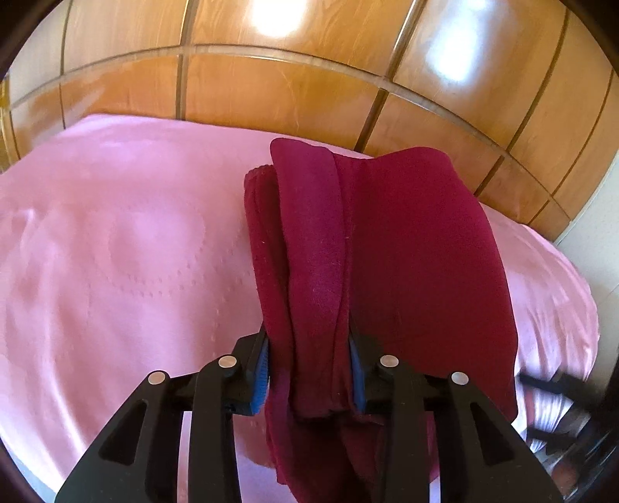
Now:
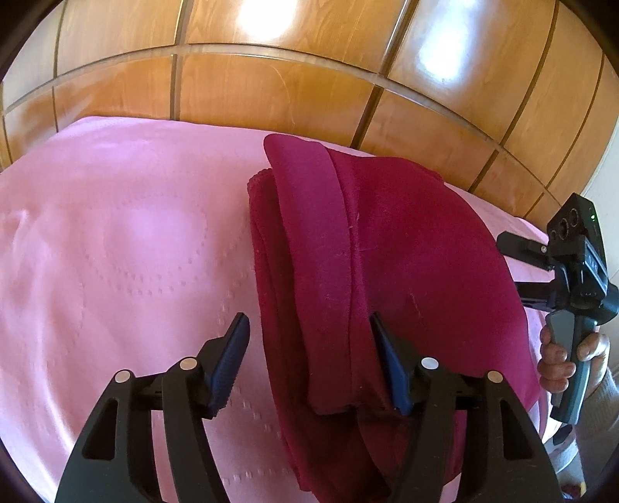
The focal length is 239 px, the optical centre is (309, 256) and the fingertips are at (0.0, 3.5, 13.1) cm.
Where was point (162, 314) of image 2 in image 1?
[162, 316]
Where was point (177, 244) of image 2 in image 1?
[177, 249]
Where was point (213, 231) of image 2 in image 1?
[211, 236]
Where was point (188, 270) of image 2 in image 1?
[187, 274]
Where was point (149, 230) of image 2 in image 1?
[151, 234]
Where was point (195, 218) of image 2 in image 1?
[196, 223]
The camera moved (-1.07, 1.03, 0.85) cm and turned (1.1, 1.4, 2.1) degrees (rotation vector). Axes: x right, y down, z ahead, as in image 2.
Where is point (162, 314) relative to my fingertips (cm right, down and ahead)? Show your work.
Same point in image 1: (162, 316)
Lens distortion: too large to triangulate
Depth ≈ 12.4 cm
Right of the camera ≈ -9.1 cm
Down from the camera ≈ 3.6 cm
From the fingertips = (right, down, depth) − fingertips = (-9.1, 3.6, 12.4) − (0.0, 3.5, 13.1) = (-9.1, 0.1, -0.7) cm
Between the fingers? no
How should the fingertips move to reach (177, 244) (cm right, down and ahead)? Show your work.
Same point in image 1: (177, 249)
Lens distortion: significant, but it mostly cancels in the depth
Corrected for the turn = (177, 249) rotated by (-1.1, -1.4, -2.1) degrees = (169, 259)
Shift in y = 259 − 244 = 15 px
Pixels from centre = 259 − 256 = 3 px
Depth = (focal length × move down − pixels from centre × move ahead) ÷ shift = (239 × 1.03 − 3 × 0.85) ÷ 15 = (246.17 − 2.55) ÷ 15 = 243.62 ÷ 15 = 16.2 cm
Right of the camera ≈ -10.1 cm
Down from the camera ≈ -0.9 cm
From the fingertips = (right, down, depth) − fingertips = (-10.1, -0.9, 16.2) − (0.0, 3.5, 13.1) = (-10.1, -4.4, 3.1) cm
Between the fingers? no
